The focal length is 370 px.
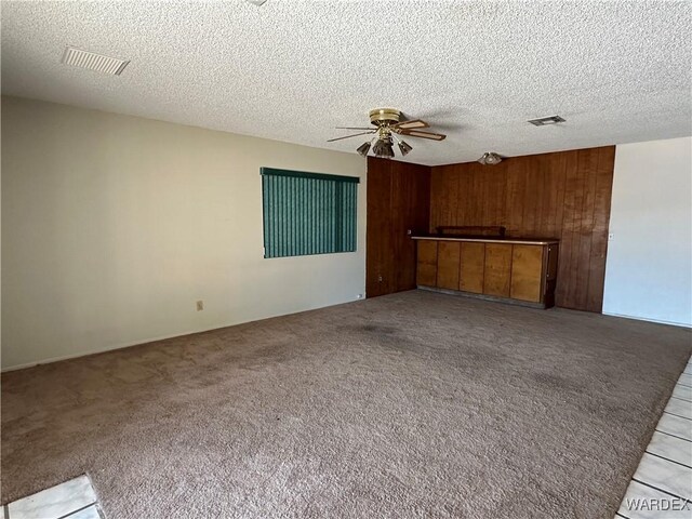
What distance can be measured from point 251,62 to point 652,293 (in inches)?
214

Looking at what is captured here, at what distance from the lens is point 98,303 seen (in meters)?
3.54

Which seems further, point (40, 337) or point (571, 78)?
point (40, 337)

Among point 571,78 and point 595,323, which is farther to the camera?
point 595,323

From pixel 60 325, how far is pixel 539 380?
4135 mm

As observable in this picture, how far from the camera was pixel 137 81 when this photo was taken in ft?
8.96

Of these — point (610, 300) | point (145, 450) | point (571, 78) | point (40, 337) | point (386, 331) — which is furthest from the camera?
point (610, 300)

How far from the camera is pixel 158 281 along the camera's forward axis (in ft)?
12.8

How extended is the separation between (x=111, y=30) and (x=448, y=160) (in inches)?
206

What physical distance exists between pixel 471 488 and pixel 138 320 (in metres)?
3.42

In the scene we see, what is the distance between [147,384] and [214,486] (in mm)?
1413

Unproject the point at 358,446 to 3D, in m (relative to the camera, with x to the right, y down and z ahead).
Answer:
(0.07, 1.04, 2.07)

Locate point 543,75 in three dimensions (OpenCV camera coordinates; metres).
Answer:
(1.36, -1.27, 2.57)

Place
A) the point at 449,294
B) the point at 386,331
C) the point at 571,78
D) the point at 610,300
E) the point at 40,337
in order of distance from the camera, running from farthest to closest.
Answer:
the point at 449,294 > the point at 610,300 > the point at 386,331 > the point at 40,337 > the point at 571,78

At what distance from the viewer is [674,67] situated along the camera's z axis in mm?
2408

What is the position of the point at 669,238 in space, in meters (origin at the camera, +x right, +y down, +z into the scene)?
(4.04, -0.26, 4.64)

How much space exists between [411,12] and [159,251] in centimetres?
326

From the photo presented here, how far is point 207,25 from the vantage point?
1956mm

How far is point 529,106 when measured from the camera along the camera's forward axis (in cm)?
326

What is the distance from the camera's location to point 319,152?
5.18 m

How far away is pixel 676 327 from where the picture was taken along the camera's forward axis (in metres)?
4.55

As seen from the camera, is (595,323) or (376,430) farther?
(595,323)

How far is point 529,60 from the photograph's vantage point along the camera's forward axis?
2330 mm
